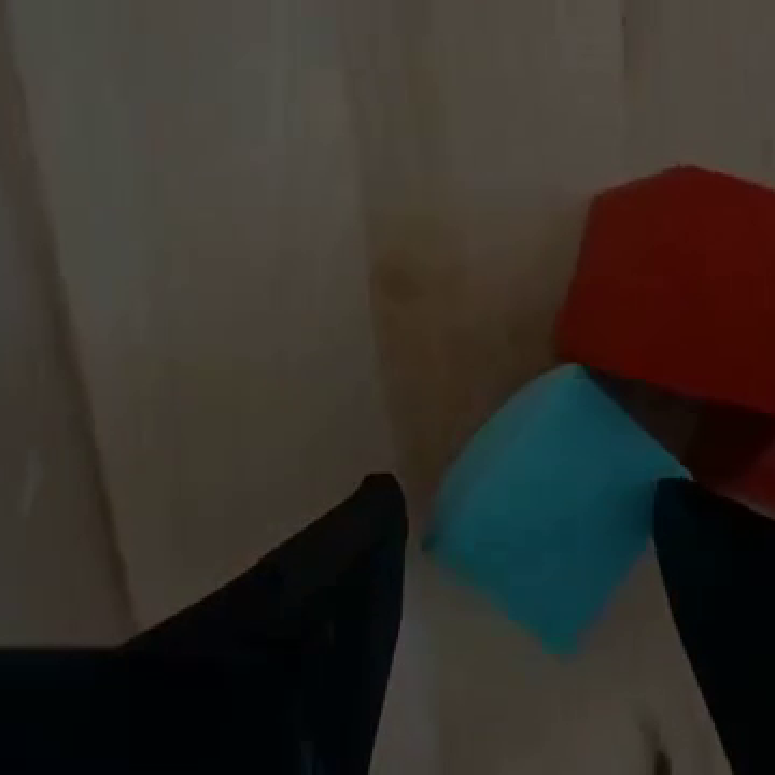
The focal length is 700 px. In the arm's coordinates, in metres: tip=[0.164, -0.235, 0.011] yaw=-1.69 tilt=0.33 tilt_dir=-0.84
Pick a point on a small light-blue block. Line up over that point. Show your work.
Small light-blue block: pixel (543, 502)
Going straight down, the gripper lands at: (543, 516)
Offset right in the image: about -0.002 m
Offset up in the image: about 0.004 m
Image right, in the arm's axes = (cos(yaw), sin(yaw)) = (cos(-1.69), sin(-1.69)) = (-0.119, -0.993)
Image up, in the arm's axes = (-sin(yaw), cos(yaw)) = (0.993, -0.119)
Move = offset right * image right + offset up * image up = -0.002 * (-0.119, -0.993) + 0.004 * (0.993, -0.119) = (0.004, 0.002) m
Goal = tip + move = (0.164, -0.235) + (0.004, 0.002) = (0.168, -0.233) m
Length of the move = sqrt(0.004^2 + 0.002^2) = 0.004 m
Lined up before moving (within 0.02 m)? 0.004 < 0.02, so yes
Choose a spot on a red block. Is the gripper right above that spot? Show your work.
Red block: pixel (711, 289)
Going straight down, the gripper lands at: (543, 516)
Offset right in the image: about 0.020 m
Offset up in the image: about 0.035 m
Image right, in the arm's axes = (cos(yaw), sin(yaw)) = (cos(-1.69), sin(-1.69)) = (-0.119, -0.993)
Image up, in the arm's axes = (-sin(yaw), cos(yaw)) = (0.993, -0.119)
Move = offset right * image right + offset up * image up = 0.020 * (-0.119, -0.993) + 0.035 * (0.993, -0.119) = (0.032, -0.024) m
Goal = tip + move = (0.164, -0.235) + (0.032, -0.024) = (0.196, -0.259) m
Length of the move = sqrt(0.032^2 + (-0.024)^2) = 0.040 m
Lined up (within 0.02 m)? 0.040 >= 0.02, so no
